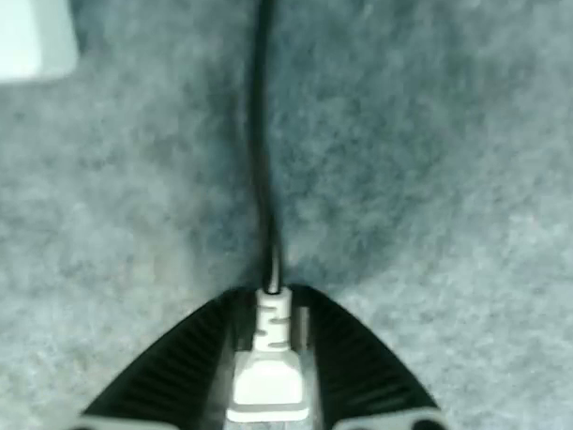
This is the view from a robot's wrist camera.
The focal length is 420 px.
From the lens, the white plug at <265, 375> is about 11.7 cm away.
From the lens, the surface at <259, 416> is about 11.9 cm away.
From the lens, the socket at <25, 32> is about 8.9 cm away.
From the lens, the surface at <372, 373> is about 9.0 cm away.
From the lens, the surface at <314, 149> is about 10.8 cm away.
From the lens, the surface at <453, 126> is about 10.9 cm away.
